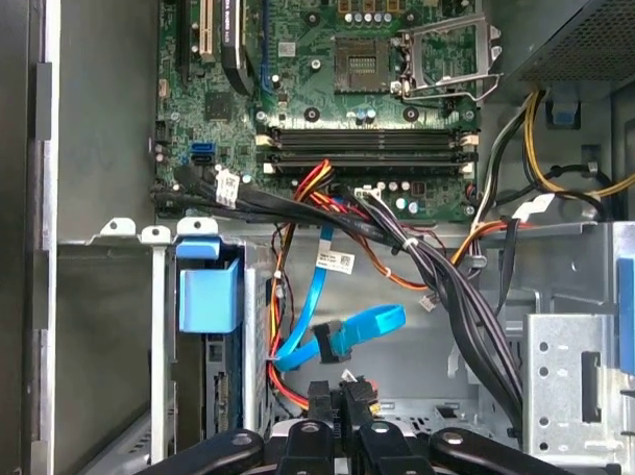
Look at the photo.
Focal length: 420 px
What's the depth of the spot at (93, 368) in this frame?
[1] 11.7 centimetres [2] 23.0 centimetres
2
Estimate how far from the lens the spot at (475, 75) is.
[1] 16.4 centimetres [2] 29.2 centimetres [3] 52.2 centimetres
2
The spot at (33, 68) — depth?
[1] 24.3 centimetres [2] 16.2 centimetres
2
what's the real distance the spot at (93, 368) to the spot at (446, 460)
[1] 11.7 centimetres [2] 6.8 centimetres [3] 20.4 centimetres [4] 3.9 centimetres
3
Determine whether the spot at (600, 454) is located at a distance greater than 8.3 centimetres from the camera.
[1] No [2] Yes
2
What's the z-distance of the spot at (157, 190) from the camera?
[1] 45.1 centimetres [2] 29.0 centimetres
2
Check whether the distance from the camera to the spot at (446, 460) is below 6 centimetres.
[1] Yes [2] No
2
